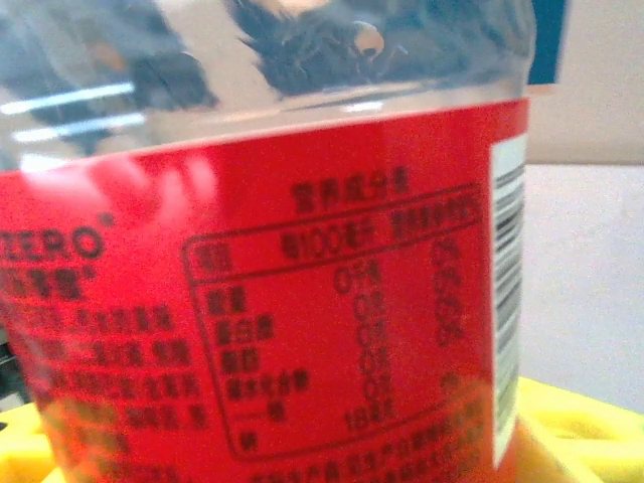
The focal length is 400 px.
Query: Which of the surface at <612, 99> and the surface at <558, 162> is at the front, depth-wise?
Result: It looks like the surface at <612, 99> is nearer.
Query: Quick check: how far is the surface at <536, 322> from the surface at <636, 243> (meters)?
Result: 0.159 m
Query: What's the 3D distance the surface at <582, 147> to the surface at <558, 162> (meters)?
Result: Approximately 0.037 m.
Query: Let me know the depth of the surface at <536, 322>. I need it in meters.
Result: Somewhere near 0.472 m.
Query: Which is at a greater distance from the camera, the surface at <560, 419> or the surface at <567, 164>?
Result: The more distant is the surface at <567, 164>.
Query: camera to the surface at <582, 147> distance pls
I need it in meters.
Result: It's 0.559 m away.
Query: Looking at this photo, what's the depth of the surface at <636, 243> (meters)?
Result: 0.480 m from the camera.
